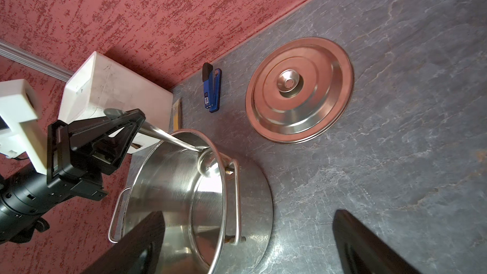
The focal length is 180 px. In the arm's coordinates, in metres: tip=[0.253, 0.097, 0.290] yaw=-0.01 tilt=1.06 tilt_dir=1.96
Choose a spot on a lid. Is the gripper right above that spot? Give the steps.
Lid: at (300, 88)
Spot straight below the gripper: (342, 219)
Offset right in the image ≈ -0.030 m
Offset up in the image ≈ 0.245 m
Image right, in the arm's axes = (cos(yaw), sin(yaw)) = (cos(-0.01), sin(-0.01)) = (1.000, -0.010)
Image up, in the arm's axes = (-sin(yaw), cos(yaw)) = (0.010, 1.000)
Move = offset right × image right + offset up × image up = -0.030 × (1.000, -0.010) + 0.245 × (0.010, 1.000) = (-0.028, 0.245) m
Goal = tip + move = (0.253, 0.097) + (-0.028, 0.245) = (0.225, 0.342) m
Distance to move = √((-0.028)² + 0.245²) = 0.247 m
Lined up (within 0.02 m)? 0.247 ≥ 0.02, so no
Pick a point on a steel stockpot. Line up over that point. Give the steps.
Steel stockpot: at (208, 189)
Spot straight below the gripper: (342, 219)
Offset right in the image ≈ -0.304 m
Offset up in the image ≈ 0.062 m
Image right, in the arm's axes = (cos(yaw), sin(yaw)) = (cos(-0.01), sin(-0.01)) = (1.000, -0.010)
Image up, in the arm's axes = (-sin(yaw), cos(yaw)) = (0.010, 1.000)
Move = offset right × image right + offset up × image up = -0.304 × (1.000, -0.010) + 0.062 × (0.010, 1.000) = (-0.303, 0.065) m
Goal = tip + move = (0.253, 0.097) + (-0.303, 0.065) = (-0.050, 0.162) m
Distance to move = √((-0.303)² + 0.065²) = 0.310 m
Lined up before moving (within 0.02 m)? 0.310 ≥ 0.02, so no
